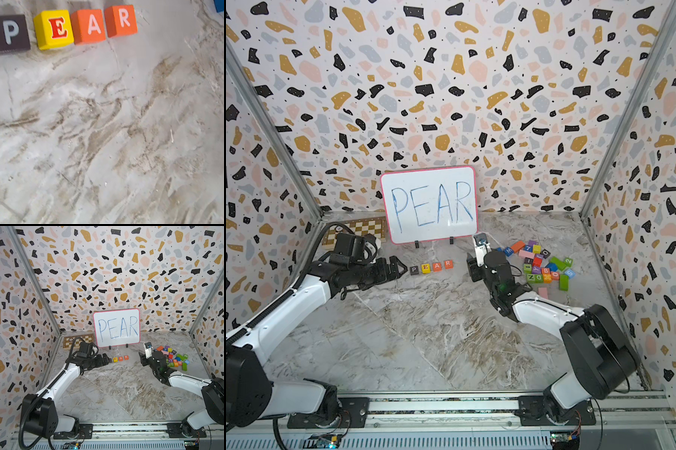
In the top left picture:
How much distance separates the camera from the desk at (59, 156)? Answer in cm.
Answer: About 26.3 cm.
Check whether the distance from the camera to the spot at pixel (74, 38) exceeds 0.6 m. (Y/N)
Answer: N.
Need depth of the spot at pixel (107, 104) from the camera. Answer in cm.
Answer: The camera is 29.8 cm from the spot at pixel (107, 104).
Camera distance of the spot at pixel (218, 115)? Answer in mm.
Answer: About 416 mm from the camera.
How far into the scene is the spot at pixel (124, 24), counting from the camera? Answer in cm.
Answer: About 29.0 cm from the camera.
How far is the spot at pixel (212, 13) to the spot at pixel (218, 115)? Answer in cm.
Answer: Around 13.3 cm.
